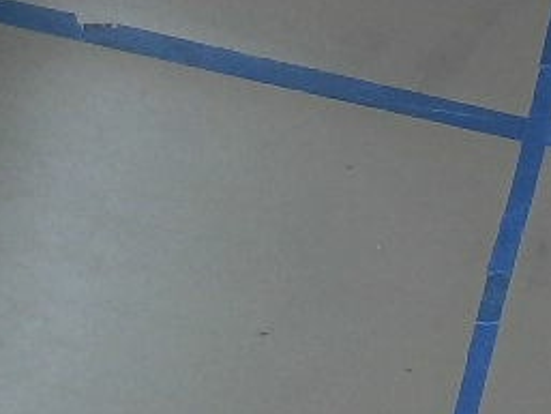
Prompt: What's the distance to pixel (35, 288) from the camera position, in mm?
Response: About 441 mm from the camera.

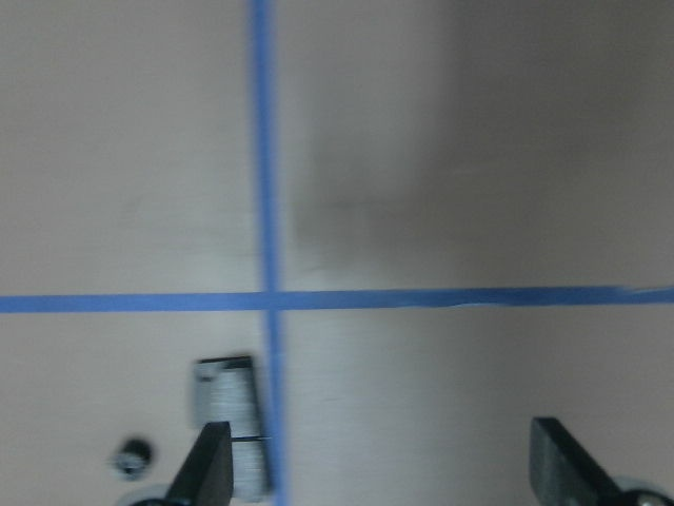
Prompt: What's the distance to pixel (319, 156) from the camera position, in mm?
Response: About 254 mm from the camera.

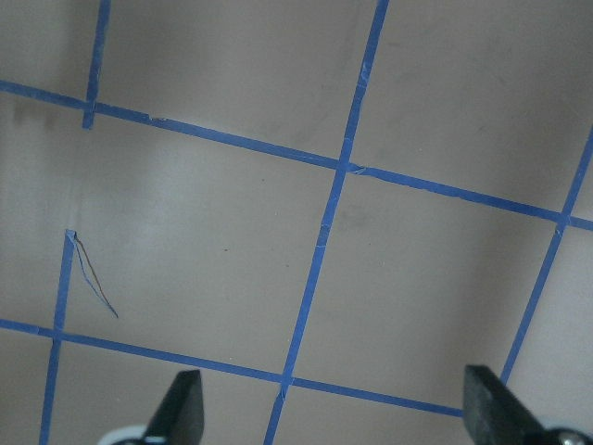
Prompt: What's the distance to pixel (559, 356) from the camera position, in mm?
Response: About 478 mm from the camera.

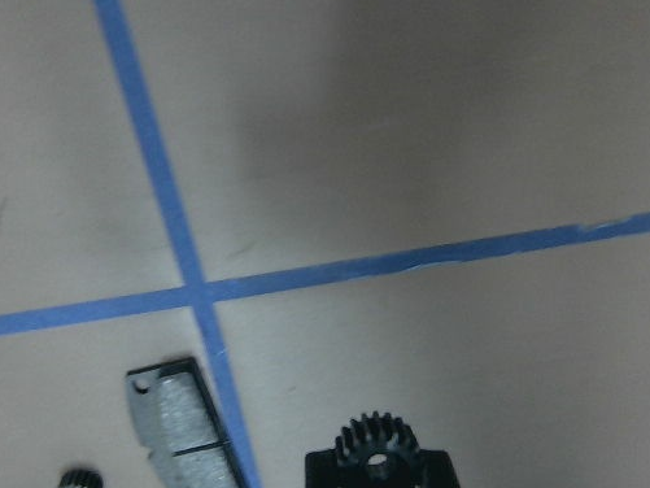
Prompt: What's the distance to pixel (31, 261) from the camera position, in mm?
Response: About 262 mm from the camera.

